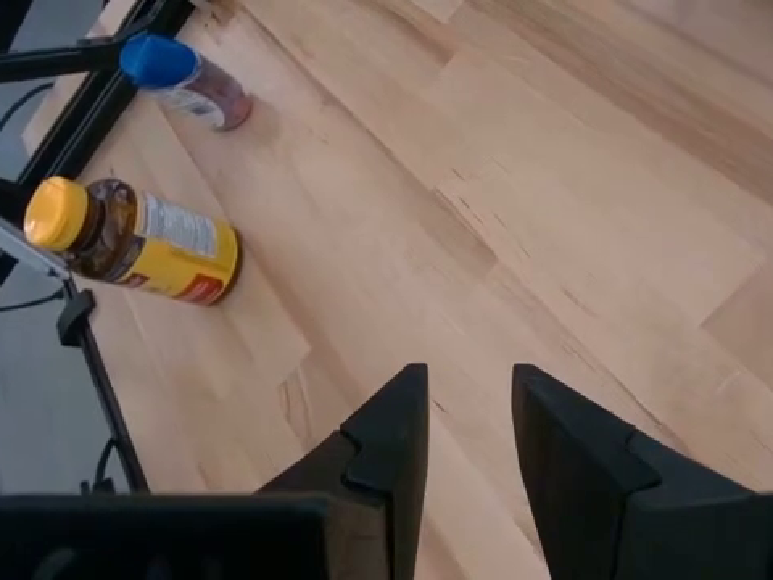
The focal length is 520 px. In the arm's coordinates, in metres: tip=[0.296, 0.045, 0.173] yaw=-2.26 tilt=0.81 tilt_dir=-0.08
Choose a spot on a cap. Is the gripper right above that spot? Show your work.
Cap: pixel (55, 211)
Going straight down, the gripper lands at: (635, 415)
Gap right in the image ~ -0.306 m
Gap up in the image ~ 0.125 m
Image right, in the arm's axes = (cos(yaw), sin(yaw)) = (cos(-2.26), sin(-2.26)) = (-0.636, -0.772)
Image up, in the arm's axes = (-sin(yaw), cos(yaw)) = (0.772, -0.636)
Move = gap right * image right + gap up * image up = -0.306 * (-0.636, -0.772) + 0.125 * (0.772, -0.636) = (0.291, 0.157) m
Goal = tip + move = (0.296, 0.045) + (0.291, 0.157) = (0.587, 0.202) m
Length of the move = sqrt(0.291**2 + 0.157**2) = 0.331 m
Lined up (within 0.02 m)? 0.331 >= 0.02, so no
